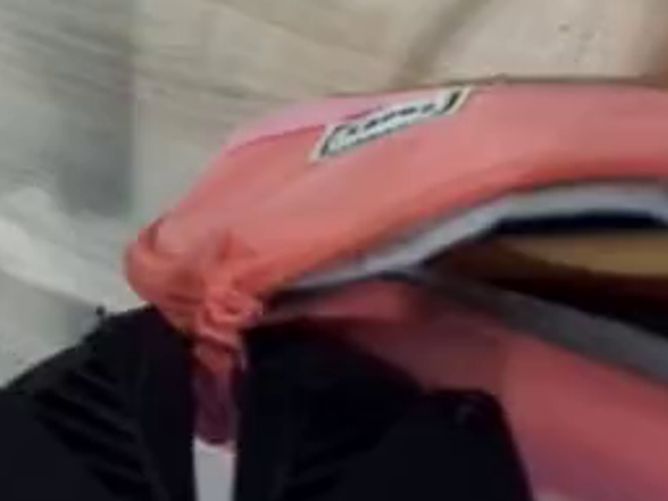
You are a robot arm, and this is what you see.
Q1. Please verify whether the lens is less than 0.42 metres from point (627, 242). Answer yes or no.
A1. yes

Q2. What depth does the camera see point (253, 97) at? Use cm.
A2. Somewhere near 27.2 centimetres.

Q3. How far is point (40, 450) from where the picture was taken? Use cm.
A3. Approximately 13.5 centimetres.

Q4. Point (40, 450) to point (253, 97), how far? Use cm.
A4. It comes to 15.7 centimetres.

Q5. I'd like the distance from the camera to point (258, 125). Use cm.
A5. Its depth is about 26.2 centimetres.

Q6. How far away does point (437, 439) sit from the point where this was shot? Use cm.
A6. 14.1 centimetres from the camera.

